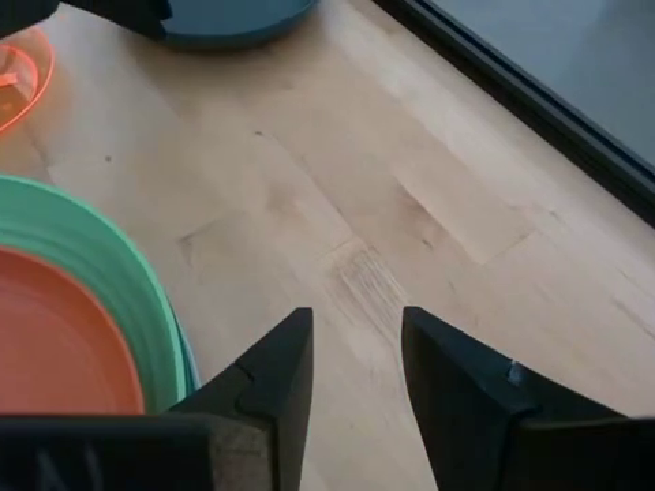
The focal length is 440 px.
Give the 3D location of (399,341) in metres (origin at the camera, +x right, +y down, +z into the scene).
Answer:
(0.037, 0.051, 0.233)

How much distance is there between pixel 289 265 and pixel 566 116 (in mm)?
216

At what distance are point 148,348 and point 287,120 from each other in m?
0.191

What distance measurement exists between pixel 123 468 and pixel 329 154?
0.273 metres

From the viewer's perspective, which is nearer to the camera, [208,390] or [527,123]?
[208,390]

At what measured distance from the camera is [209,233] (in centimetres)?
25.9

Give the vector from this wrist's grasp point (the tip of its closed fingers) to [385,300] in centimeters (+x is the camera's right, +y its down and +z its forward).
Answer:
(2.5, 1.1, 13.6)

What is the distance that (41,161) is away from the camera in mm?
279

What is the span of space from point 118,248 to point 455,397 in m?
0.170

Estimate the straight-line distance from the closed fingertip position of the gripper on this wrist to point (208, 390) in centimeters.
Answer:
5.2

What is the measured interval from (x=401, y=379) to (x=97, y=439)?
0.668 feet

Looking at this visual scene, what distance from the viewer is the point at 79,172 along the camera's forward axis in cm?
27.6

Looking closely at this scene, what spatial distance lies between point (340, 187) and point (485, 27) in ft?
6.060

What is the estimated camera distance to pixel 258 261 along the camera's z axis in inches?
9.93

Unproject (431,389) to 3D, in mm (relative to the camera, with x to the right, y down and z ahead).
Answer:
(20, 28, 86)

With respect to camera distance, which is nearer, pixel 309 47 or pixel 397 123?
pixel 397 123

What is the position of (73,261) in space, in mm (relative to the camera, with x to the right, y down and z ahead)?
(-119, 7, 202)

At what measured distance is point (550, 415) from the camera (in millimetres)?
58

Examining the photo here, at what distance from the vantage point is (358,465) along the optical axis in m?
0.202

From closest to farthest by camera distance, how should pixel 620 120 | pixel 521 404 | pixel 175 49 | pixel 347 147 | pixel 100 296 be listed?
1. pixel 521 404
2. pixel 100 296
3. pixel 347 147
4. pixel 175 49
5. pixel 620 120

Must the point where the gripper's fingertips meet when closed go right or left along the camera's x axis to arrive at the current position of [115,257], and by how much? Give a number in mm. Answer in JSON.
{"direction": "left", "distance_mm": 103}

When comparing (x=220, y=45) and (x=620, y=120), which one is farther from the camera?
(x=620, y=120)

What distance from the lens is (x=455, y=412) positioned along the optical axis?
7.6 centimetres

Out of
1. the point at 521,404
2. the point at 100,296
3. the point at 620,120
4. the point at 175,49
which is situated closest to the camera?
the point at 521,404

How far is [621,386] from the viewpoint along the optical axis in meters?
0.228

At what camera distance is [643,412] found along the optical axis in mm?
222

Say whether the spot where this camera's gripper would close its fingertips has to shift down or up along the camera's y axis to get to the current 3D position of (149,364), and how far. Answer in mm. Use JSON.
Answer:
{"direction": "down", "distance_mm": 28}
